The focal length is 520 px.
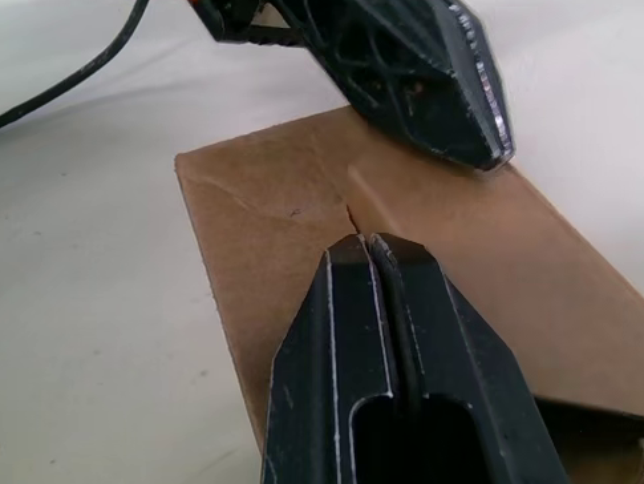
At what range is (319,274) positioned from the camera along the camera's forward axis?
8.0cm

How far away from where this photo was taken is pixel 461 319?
70 millimetres

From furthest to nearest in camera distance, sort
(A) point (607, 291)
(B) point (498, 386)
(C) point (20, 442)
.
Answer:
(C) point (20, 442) → (A) point (607, 291) → (B) point (498, 386)

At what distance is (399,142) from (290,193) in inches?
1.12

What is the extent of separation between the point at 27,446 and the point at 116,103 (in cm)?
15.2

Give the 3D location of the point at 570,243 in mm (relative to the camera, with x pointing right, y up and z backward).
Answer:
(50, 0, -103)

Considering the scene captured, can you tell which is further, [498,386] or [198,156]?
[198,156]

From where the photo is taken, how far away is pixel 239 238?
11.1cm

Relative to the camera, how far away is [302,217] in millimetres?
114

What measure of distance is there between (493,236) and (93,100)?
0.204 m

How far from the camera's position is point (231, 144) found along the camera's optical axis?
0.427 ft

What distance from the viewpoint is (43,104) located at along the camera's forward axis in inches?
9.44

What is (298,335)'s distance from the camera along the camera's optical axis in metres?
0.069

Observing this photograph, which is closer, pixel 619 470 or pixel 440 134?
pixel 619 470

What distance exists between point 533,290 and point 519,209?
2.1 cm

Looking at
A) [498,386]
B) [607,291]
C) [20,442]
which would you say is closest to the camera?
[498,386]

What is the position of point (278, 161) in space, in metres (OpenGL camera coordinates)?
(-0.011, 0.019, -0.126)

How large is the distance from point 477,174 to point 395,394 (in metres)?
0.069

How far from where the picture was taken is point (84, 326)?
0.548ft

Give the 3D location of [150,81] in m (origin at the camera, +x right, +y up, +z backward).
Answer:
(-0.081, 0.076, -0.243)

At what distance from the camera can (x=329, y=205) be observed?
11.5 centimetres

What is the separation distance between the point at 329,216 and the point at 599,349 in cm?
5.7

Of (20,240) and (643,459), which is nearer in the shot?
(643,459)
